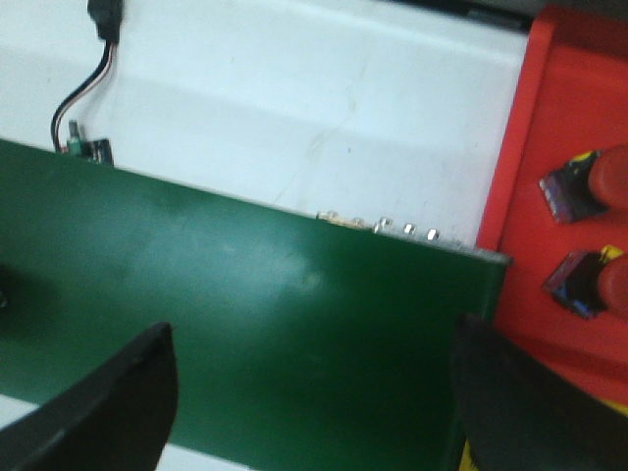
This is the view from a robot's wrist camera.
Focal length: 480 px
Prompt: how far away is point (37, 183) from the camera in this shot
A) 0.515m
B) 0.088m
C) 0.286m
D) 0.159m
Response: C

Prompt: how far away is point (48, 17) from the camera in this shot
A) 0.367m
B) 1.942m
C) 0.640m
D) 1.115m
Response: A

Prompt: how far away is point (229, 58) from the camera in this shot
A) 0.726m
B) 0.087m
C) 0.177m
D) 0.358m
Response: D

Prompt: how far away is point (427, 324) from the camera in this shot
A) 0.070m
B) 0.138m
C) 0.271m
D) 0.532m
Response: C

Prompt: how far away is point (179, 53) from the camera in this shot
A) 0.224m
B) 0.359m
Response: B

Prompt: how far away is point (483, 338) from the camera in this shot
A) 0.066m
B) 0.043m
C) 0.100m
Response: C

